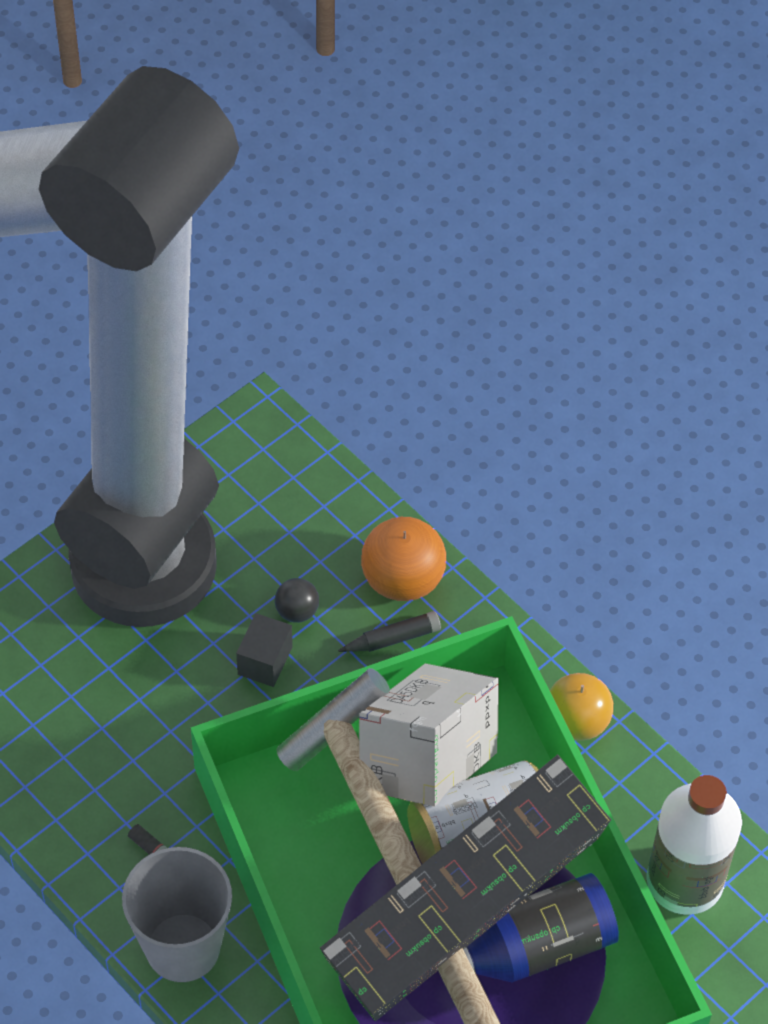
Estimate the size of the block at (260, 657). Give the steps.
Physical size ≈ 5.8 cm
Endpoints: (252, 679), (276, 620)
Size in the image = √((276 − 252)² + (679 − 620)²) = 64 px
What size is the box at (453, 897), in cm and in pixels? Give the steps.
Physical size ≈ 23.5 cm
Endpoints: (346, 984), (586, 790)
Size in the image = √((586 − 346)² + (984 − 790)²) = 309 px
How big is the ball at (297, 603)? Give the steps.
Physical size ≈ 4.0 cm
Endpoints: (297, 578), (297, 622)
Size in the image = 622 − 578 = 44 px
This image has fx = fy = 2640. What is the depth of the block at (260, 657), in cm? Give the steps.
Depth = focal length × physical size ÷ size in the image = 2640 × 5.8 ÷ 64 = 239.2 cm
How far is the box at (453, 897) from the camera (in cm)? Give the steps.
Depth = focal length × physical size ÷ size in the image = 2640 × 23.5 ÷ 309 = 200.8 cm
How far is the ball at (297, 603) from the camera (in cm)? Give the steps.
Depth = focal length × physical size ÷ size in the image = 2640 × 4.0 ÷ 44 = 240.0 cm
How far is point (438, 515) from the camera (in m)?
3.511
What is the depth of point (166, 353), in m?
2.083
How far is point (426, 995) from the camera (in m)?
2.203
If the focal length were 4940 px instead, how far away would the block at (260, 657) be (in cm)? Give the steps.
Depth = focal length × physical size ÷ size in the image = 4940 × 5.8 ÷ 64 = 447.7 cm
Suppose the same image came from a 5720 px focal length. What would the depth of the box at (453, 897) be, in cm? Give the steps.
Depth = focal length × physical size ÷ size in the image = 5720 × 23.5 ÷ 309 = 435.0 cm
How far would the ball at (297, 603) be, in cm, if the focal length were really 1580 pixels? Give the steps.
Depth = focal length × physical size ÷ size in the image = 1580 × 4.0 ÷ 44 = 143.6 cm
